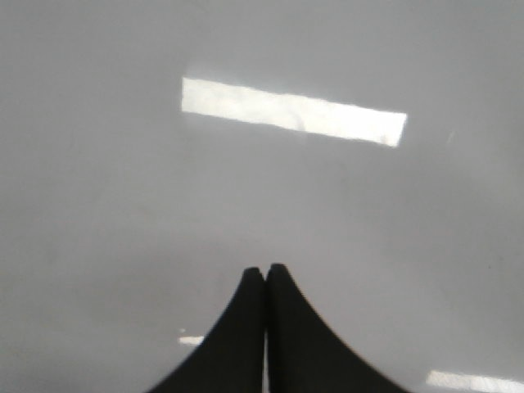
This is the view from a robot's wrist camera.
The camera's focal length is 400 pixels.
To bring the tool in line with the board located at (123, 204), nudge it left.
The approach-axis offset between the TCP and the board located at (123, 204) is 79 mm.
